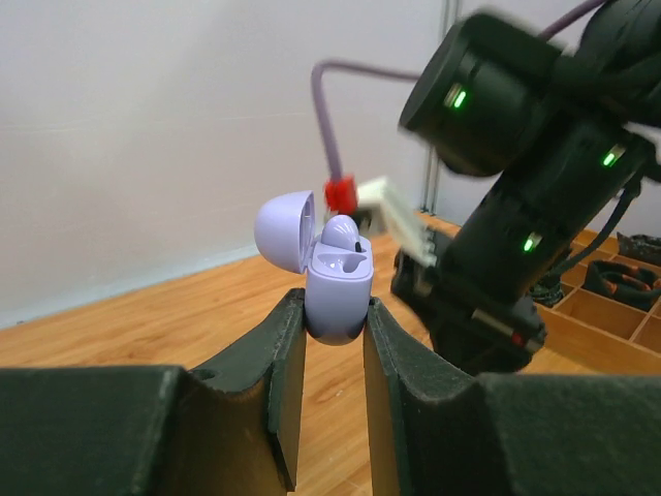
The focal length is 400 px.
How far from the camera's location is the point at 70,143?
1.718 feet

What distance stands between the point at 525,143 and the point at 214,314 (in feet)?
1.533

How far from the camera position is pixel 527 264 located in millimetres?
231

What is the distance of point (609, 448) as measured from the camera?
1.19 inches

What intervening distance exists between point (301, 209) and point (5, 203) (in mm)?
555

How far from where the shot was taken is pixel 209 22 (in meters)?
0.577

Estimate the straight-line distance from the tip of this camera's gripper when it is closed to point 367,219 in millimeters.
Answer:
108

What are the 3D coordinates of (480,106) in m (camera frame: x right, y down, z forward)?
(0.070, -0.070, 0.195)

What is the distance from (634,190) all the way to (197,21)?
0.580 meters

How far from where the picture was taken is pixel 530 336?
0.243 meters

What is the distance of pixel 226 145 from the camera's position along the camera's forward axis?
0.660 m

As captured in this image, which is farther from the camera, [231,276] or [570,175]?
[231,276]

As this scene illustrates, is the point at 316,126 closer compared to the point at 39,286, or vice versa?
the point at 39,286

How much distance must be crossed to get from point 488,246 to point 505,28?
0.114 metres

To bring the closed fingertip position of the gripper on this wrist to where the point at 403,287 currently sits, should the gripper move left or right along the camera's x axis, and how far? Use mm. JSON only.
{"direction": "right", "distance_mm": 42}

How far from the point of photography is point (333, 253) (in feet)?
0.437

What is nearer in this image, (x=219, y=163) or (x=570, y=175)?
(x=570, y=175)

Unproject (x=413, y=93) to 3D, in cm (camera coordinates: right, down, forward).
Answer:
(4.5, -9.2, 23.4)

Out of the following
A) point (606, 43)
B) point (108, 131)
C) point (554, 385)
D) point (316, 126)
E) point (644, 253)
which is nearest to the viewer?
point (554, 385)

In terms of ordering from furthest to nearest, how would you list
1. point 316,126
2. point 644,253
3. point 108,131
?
point 316,126
point 644,253
point 108,131

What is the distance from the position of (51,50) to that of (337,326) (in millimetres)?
570

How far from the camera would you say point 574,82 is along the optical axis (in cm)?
19.3

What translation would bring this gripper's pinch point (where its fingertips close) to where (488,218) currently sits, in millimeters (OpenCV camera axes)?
(91, -38, 90)

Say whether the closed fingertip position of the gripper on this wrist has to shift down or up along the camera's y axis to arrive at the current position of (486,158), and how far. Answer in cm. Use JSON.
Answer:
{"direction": "up", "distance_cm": 6.7}

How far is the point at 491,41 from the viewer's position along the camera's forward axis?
0.192m

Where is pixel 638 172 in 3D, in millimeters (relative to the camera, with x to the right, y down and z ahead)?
(163, -43, 215)

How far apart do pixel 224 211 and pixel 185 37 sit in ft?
0.882
